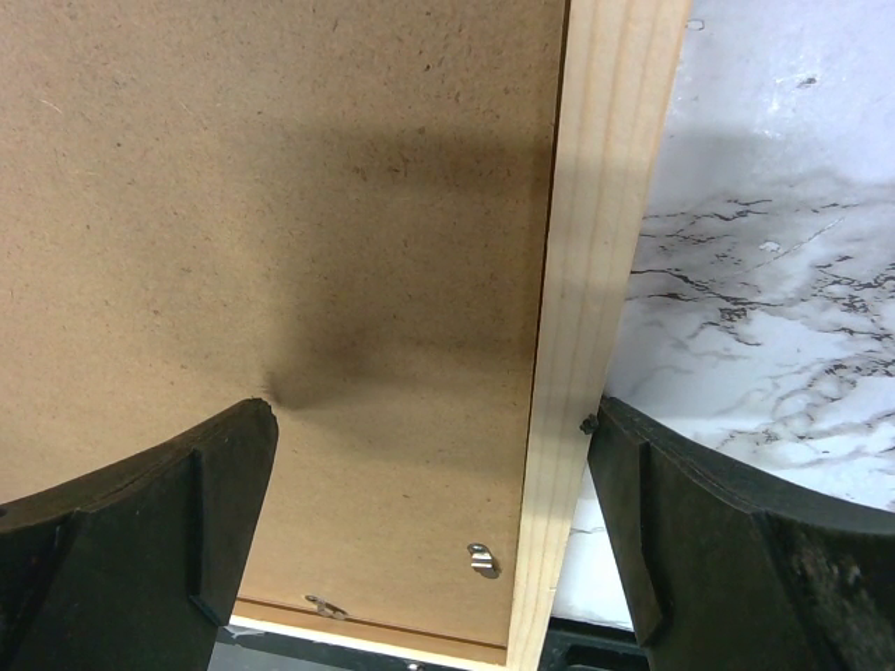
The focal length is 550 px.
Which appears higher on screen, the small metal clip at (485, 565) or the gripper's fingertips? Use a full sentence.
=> In the photo, the gripper's fingertips appear higher than the small metal clip at (485, 565).
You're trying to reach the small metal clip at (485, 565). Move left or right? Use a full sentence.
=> Horizontally, the small metal clip at (485, 565) is offset from the gripper to the right.
